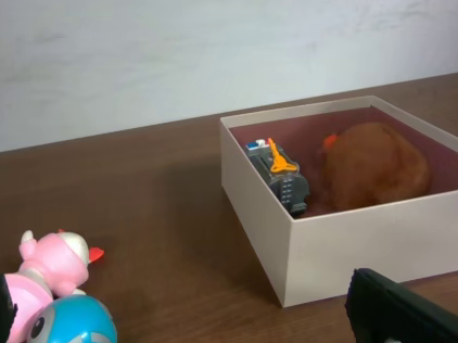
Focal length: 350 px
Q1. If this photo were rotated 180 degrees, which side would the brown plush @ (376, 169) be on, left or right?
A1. Left

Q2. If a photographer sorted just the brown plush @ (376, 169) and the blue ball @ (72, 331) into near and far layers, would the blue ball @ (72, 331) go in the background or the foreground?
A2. The foreground

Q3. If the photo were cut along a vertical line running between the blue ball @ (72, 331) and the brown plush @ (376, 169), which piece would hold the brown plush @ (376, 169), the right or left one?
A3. Right

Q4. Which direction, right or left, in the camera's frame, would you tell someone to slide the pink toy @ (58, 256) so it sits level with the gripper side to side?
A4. Right

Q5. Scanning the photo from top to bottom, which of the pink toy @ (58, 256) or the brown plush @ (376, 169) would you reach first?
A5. The brown plush

